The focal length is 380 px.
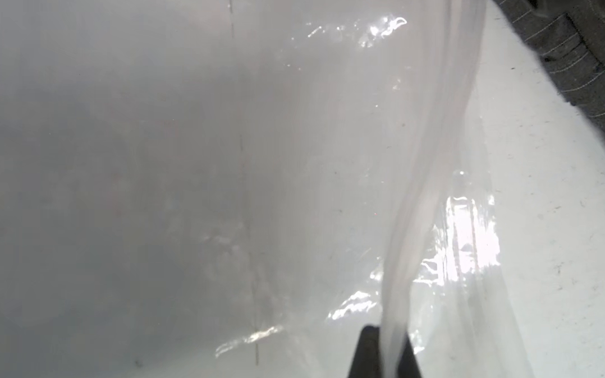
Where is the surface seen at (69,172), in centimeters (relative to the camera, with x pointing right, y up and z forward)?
(-8.0, 0.7, 15.4)

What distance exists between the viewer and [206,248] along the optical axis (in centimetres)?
15.7

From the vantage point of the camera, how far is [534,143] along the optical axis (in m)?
0.17

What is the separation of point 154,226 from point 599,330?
0.21m

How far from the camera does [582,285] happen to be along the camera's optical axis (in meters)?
0.17

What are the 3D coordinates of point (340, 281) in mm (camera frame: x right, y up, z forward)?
(17, -35, 162)

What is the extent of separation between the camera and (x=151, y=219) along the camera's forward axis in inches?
6.13

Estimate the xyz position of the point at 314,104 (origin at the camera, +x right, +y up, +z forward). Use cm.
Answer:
(0.6, 3.5, 16.2)

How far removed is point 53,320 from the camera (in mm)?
152

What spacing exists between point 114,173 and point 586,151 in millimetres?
222

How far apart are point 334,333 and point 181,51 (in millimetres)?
122

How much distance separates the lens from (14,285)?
15.1cm

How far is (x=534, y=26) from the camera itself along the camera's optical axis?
0.17m

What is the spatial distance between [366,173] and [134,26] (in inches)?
4.27

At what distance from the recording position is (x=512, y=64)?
0.18 m

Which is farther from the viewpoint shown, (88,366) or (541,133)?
(541,133)

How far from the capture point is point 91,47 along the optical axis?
0.16m

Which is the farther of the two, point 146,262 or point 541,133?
point 541,133

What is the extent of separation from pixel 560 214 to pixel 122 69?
208 millimetres

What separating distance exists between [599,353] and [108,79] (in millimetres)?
247

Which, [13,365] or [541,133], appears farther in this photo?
[541,133]
